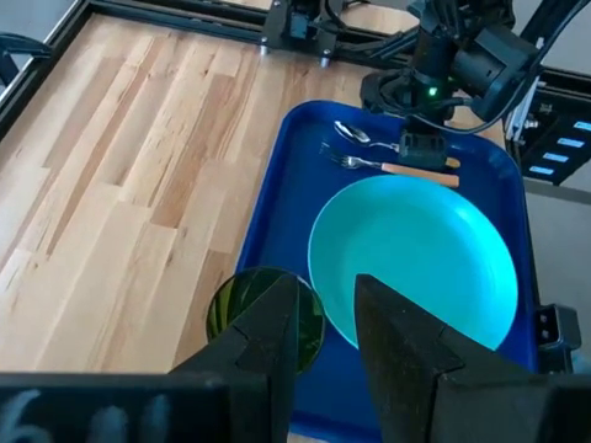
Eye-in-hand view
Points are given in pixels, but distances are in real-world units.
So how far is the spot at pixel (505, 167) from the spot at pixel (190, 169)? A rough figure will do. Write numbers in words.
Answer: forty-seven centimetres
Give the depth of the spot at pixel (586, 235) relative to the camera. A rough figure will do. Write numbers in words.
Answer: one hundred seventy-two centimetres
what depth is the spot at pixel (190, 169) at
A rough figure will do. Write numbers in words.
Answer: fifty-six centimetres
